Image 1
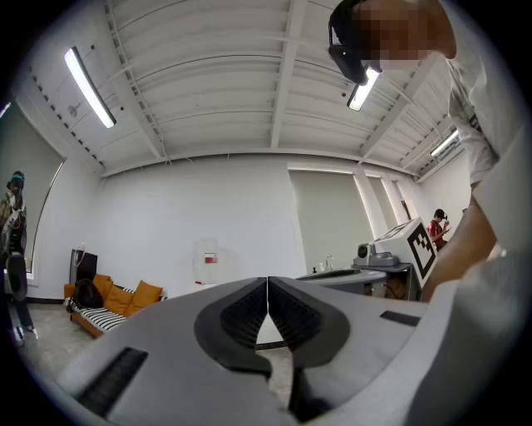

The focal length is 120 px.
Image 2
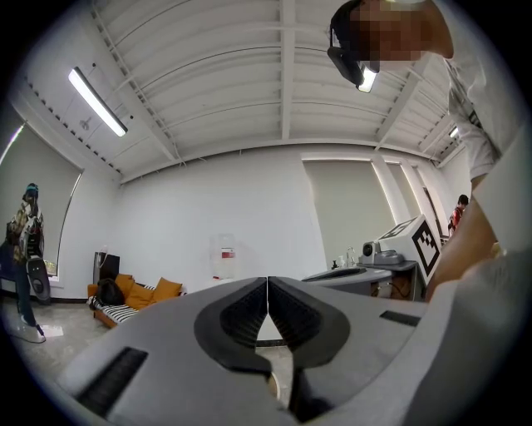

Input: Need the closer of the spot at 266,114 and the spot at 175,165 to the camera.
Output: the spot at 266,114
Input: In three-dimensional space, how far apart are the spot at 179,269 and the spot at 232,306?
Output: approximately 1.93 meters
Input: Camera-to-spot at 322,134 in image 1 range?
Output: approximately 1.90 meters
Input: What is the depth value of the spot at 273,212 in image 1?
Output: approximately 1.71 meters
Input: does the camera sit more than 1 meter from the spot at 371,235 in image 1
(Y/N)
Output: Y
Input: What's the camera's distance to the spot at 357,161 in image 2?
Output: approximately 2.01 meters
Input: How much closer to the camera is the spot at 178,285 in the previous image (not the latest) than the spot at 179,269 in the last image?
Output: 0.20 meters
